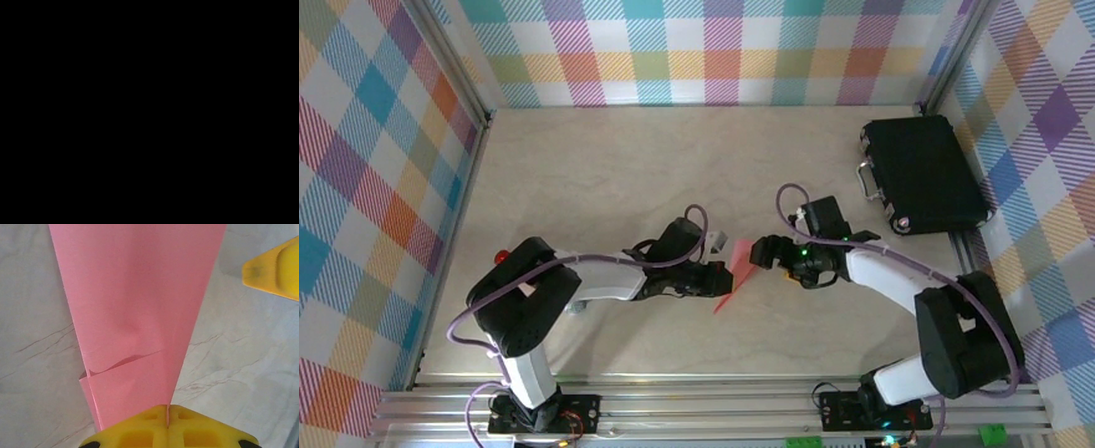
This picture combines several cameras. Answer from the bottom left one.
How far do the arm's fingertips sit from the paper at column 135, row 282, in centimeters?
7.0 centimeters
